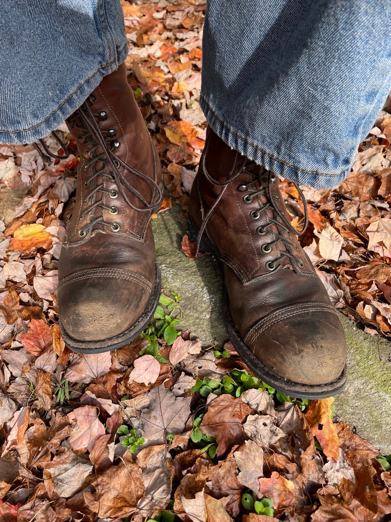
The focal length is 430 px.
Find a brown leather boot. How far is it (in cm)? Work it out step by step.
Pixel: (109, 223)
Edges: (103, 350), (120, 66)
Apparent size = √((120 − 103)² + (350 − 66)²) = 285 px
Physical size ≈ 31.9 cm
Distance = focal length × physical size ÷ apparent size = 430 × 31.9 ÷ 285 = 48.1 cm
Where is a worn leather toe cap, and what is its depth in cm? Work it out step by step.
Pixel: (301, 344)
Edges: (247, 333), (345, 353)
Apparent size = √((345 − 247)² + (353 − 333)²) = 100 px
Physical size ≈ 10.0 cm
Distance = focal length × physical size ÷ apparent size = 430 × 10.0 ÷ 100 = 43.0 cm
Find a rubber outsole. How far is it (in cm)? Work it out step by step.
Pixel: (252, 358)
Edges: (187, 219), (310, 399)
Apparent size = √((310 − 187)² + (399 − 219)²) = 218 px
Physical size ≈ 22.2 cm
Distance = focal length × physical size ÷ apparent size = 430 × 22.2 ÷ 218 = 43.8 cm
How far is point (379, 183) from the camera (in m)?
0.657
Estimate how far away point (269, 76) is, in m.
0.355
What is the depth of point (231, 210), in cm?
48.3
